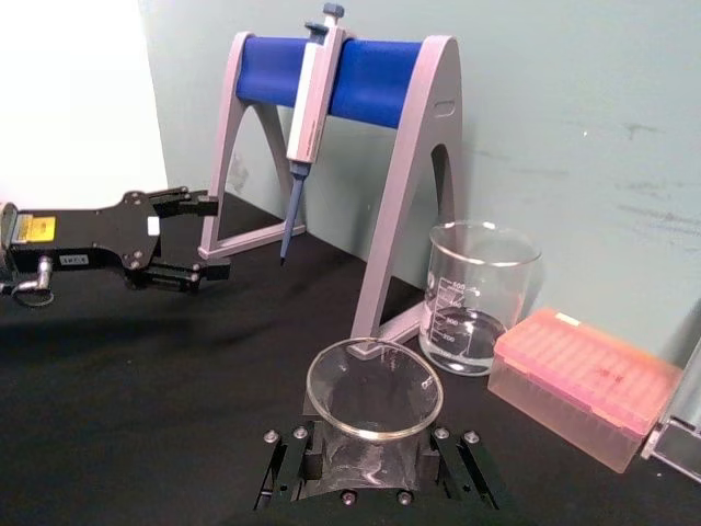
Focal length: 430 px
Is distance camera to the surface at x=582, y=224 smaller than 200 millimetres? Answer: Nope.
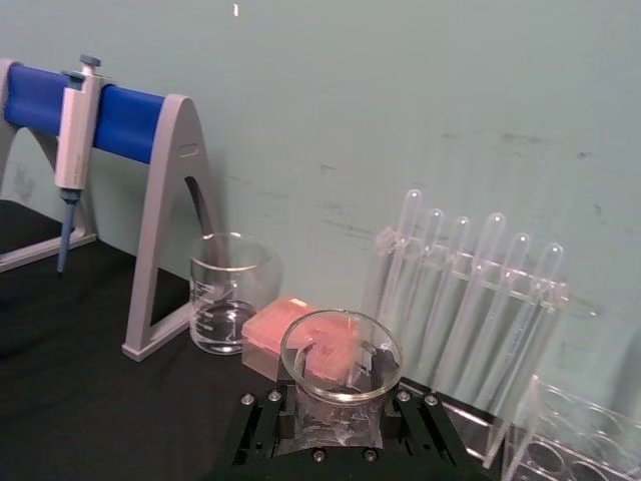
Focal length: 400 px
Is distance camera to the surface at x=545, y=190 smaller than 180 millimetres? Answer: Nope.
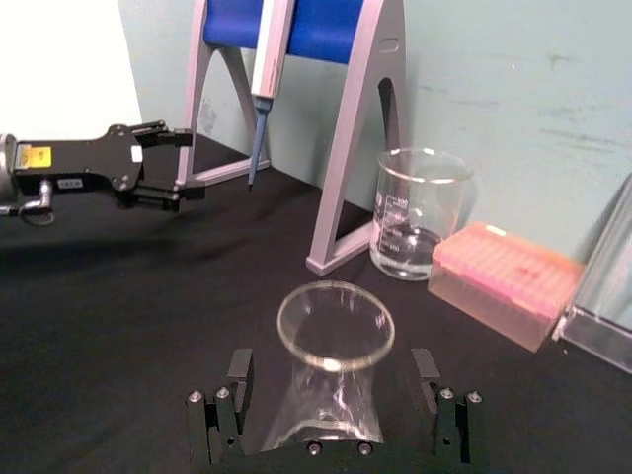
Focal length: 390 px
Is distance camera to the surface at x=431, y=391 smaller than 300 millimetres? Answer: Yep.
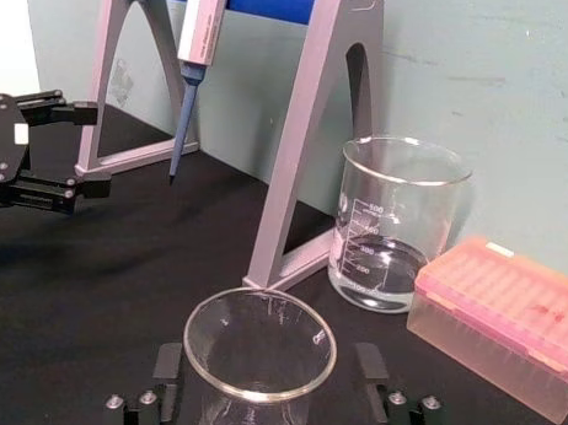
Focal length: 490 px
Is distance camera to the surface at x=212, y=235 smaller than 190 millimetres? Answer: Nope.
